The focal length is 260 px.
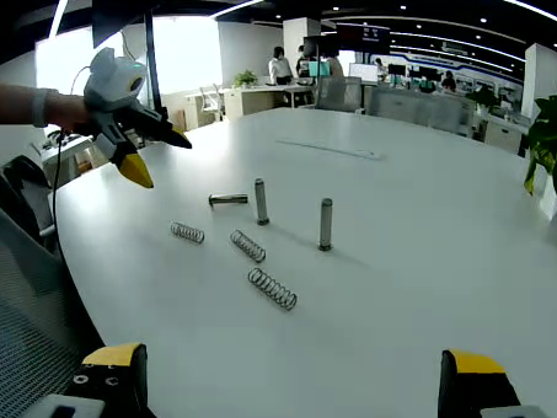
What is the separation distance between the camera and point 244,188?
0.43m

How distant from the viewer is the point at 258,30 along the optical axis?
4.66m

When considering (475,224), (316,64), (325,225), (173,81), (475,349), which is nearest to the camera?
(475,349)

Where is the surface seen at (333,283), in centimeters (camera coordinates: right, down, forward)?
(5.3, 7.0, 23.6)

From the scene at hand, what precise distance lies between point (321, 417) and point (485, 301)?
0.639ft

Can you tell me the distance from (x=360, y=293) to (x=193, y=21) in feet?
17.70

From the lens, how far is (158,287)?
9.48 inches

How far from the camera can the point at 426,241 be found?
0.28 metres

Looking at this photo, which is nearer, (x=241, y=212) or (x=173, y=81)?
(x=241, y=212)

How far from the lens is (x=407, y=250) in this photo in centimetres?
26.9

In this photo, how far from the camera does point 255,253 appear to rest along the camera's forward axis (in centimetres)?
27.1

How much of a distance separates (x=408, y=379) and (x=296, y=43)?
18.426 ft

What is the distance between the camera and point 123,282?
0.806 feet

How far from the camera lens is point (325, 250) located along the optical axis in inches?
11.02

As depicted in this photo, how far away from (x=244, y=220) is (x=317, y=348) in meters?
0.20

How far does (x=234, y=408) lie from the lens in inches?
5.30

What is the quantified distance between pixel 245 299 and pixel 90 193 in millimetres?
499

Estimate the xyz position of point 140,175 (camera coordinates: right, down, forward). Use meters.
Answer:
(-0.150, -0.039, 0.255)

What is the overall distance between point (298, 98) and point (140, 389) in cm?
444.9

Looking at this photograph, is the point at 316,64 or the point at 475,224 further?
the point at 316,64

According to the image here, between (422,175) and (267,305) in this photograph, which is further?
(422,175)

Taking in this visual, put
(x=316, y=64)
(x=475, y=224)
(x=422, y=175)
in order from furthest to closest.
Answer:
(x=316, y=64) > (x=422, y=175) > (x=475, y=224)

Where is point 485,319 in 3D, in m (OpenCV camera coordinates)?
(0.193, 0.100, 0.170)
